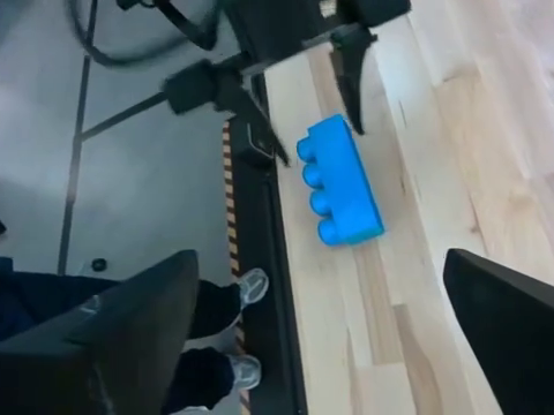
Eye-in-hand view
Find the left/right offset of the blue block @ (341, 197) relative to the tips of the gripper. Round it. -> 0.03 m right or so.
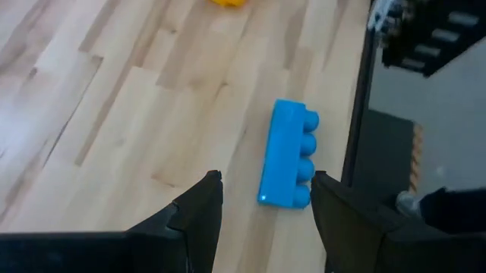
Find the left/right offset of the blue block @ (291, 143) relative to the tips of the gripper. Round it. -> 0.04 m right or so.
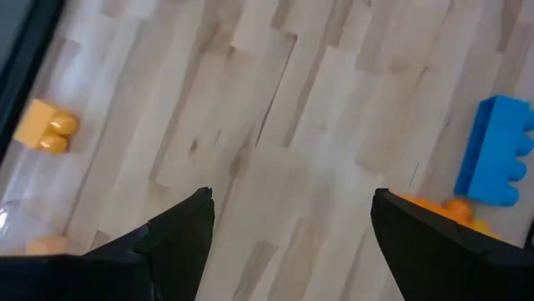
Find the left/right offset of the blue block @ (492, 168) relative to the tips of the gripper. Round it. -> 0.25 m right or so.
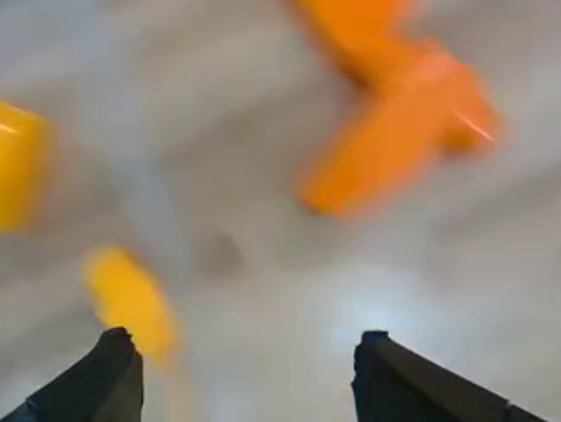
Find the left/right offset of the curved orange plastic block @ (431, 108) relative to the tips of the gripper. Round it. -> 0.10 m right or so.
